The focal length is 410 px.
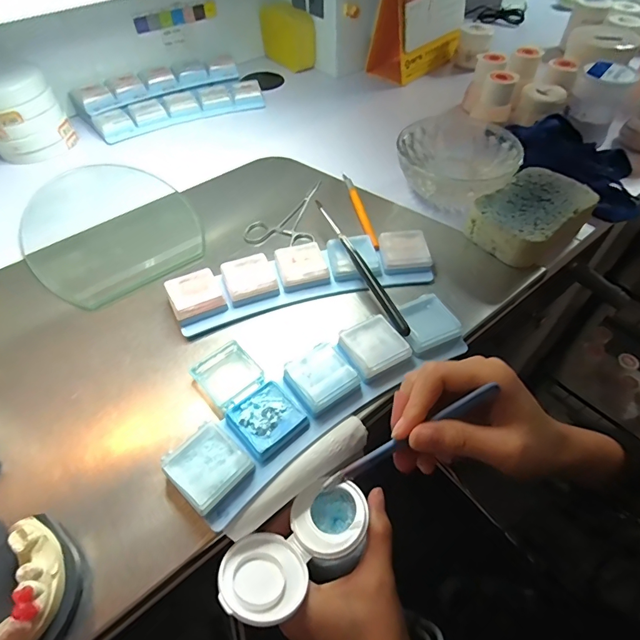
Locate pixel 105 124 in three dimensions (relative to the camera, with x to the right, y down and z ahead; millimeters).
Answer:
(-276, -251, 522)

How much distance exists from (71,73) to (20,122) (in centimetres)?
14.4

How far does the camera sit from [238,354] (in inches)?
12.26

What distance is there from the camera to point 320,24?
599 millimetres

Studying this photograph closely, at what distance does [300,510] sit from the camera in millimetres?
266

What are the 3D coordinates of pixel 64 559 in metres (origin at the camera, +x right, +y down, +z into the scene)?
(-0.140, 0.131, 0.222)

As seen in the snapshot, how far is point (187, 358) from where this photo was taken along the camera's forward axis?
12.37 inches

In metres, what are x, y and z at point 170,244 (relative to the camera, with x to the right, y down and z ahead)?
(-0.145, -0.073, 0.394)

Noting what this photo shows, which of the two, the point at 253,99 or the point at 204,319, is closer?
the point at 204,319

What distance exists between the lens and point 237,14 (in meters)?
0.632

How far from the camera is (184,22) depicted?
588mm

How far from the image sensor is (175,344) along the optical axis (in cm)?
32.3

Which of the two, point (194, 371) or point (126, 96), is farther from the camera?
point (126, 96)

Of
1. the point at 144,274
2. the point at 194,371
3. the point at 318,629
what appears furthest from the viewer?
the point at 144,274

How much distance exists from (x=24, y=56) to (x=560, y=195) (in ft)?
2.142

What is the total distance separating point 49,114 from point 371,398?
0.506 metres

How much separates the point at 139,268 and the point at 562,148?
1.483 ft

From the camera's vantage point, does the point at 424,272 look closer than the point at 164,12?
Yes

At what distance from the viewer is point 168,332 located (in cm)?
32.9

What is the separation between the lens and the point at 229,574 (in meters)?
0.232

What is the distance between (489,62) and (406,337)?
420 millimetres

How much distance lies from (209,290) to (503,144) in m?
0.338

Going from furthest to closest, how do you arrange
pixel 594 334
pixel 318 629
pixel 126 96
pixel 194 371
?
pixel 594 334 > pixel 126 96 > pixel 194 371 > pixel 318 629
